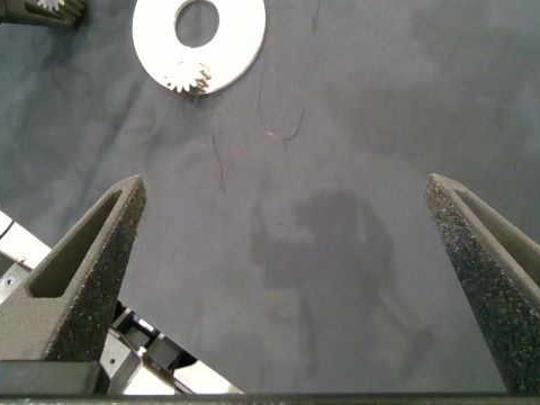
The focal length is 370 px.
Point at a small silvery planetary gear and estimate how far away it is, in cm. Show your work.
Pixel: (187, 80)
Edges: (167, 75), (208, 80)
Size in the image = sqrt((208 - 167)**2 + (80 - 75)**2) = 41 px
Real size ~ 4.1 cm
Distance from the camera = focal length * real size / size in the image = 370 * 4.1 / 41 = 37.0 cm
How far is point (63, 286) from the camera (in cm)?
8.8
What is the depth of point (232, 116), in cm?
36.3
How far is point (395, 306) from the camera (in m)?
0.336
